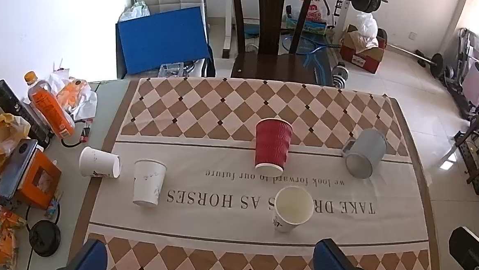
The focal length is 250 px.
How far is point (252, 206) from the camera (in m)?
0.531
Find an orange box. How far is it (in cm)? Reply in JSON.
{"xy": [40, 184], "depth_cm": 52.1}
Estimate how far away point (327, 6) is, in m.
1.807
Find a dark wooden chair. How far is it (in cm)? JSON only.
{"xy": [271, 27], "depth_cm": 119.0}
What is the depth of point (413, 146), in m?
0.581
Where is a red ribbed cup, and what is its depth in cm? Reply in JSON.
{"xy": [271, 145], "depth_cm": 52.6}
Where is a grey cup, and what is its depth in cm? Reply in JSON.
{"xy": [365, 153], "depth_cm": 49.0}
